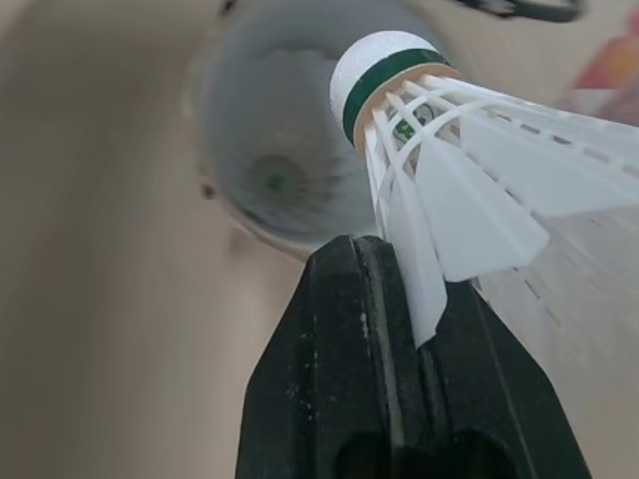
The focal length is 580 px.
Tell me how far into the scene the spot at pixel (x=590, y=130) sits, measured from the camera.
Answer:
Around 8.2 centimetres
Report the depth value at the spot at pixel (x=22, y=2).
Answer:
Around 29.7 centimetres
The spot at pixel (x=244, y=287) closer than 60 centimetres to the lens? (yes/no)
Answer:
Yes
The spot at pixel (x=506, y=358): less than 10 centimetres from camera? (yes/no)
Answer:
Yes
Estimate the camera's range to the spot at pixel (x=468, y=225).
Answer:
Around 7.5 centimetres
How far off is the spot at pixel (x=340, y=283) from whoever took this picture?
Answer:
Around 7.0 centimetres
How far from the camera would you say the spot at pixel (x=620, y=83) is?
Answer:
Around 27.0 centimetres
